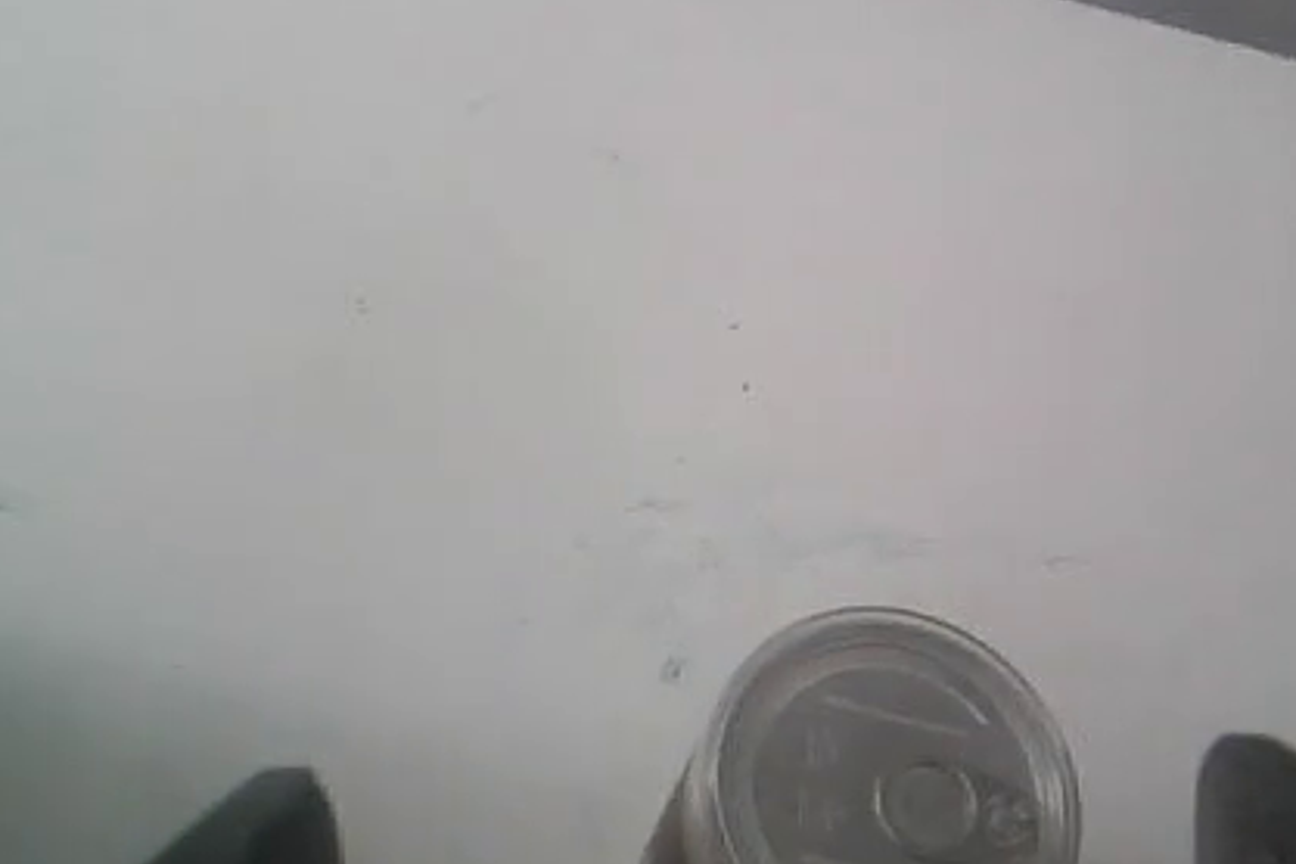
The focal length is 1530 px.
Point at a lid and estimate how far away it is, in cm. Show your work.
Pixel: (890, 775)
Endpoints: (716, 794), (1076, 794)
Apparent span = 1076 − 716 = 360 px
Actual span ≈ 7.3 cm
Depth = focal length × actual span ÷ apparent span = 1530 × 7.3 ÷ 360 = 31.0 cm
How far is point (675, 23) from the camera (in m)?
0.562
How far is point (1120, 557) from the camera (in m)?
0.476
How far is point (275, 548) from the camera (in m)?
0.427
